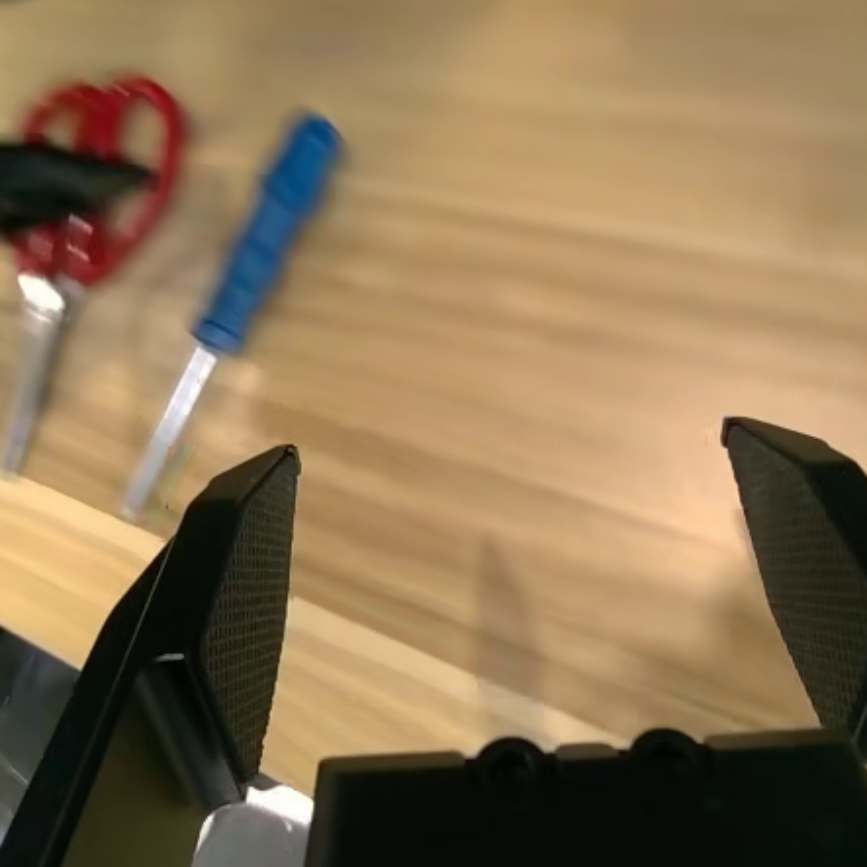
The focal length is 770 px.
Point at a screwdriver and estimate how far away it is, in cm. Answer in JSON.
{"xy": [292, 190], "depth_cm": 26.0}
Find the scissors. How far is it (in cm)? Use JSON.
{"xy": [65, 257], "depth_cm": 30.2}
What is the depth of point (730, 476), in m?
0.21
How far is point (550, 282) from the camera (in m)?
0.24
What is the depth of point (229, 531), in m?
0.10
